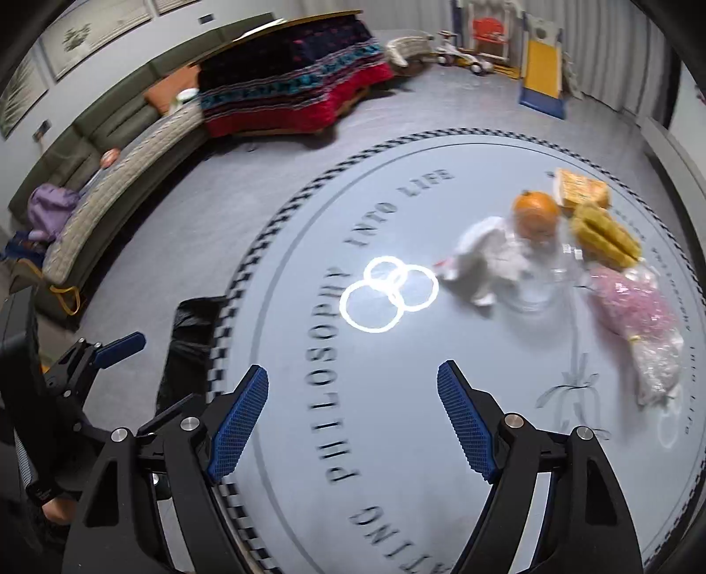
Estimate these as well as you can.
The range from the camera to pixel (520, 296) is 0.238m.
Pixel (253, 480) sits 0.195m from the camera.
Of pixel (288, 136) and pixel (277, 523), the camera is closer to pixel (277, 523).
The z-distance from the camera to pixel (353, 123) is 1.303m.
